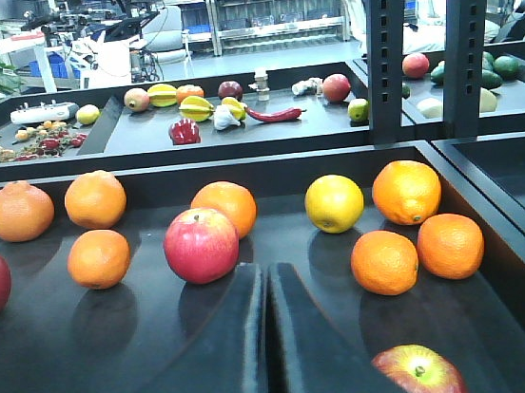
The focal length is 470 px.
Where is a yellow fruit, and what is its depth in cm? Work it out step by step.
Pixel: (335, 202)
Endpoints: (304, 204), (364, 204)
Span in the image = 364 - 304 = 60 px
Physical span: about 8.5 cm
Distance = focal length * physical span / span in the image = 470 * 8.5 / 60 = 66.6 cm
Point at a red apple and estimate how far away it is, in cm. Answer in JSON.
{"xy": [202, 243], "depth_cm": 57.7}
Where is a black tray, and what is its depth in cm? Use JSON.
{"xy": [46, 367], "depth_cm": 50.7}
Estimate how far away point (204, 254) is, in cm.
57.6
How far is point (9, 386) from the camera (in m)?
0.487
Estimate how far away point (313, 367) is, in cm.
7.3
